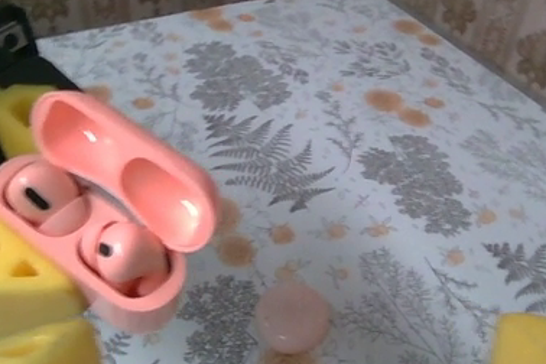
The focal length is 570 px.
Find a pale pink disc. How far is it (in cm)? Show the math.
Pixel: (293, 315)
Opposite edges: (256, 317), (328, 317)
Apparent size = 328 - 256 = 72 px
True size ≈ 4.8 cm
Distance = focal length · true size / apparent size = 570 · 4.8 / 72 = 38.0 cm
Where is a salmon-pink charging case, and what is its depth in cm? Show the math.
Pixel: (81, 135)
Opposite edges: (63, 269), (153, 136)
Apparent size = √((153 - 63)² + (269 - 136)²) = 161 px
True size ≈ 4.0 cm
Distance = focal length · true size / apparent size = 570 · 4.0 / 161 = 14.2 cm
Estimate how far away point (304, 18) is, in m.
0.754
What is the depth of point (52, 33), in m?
0.752
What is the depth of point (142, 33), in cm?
69.4
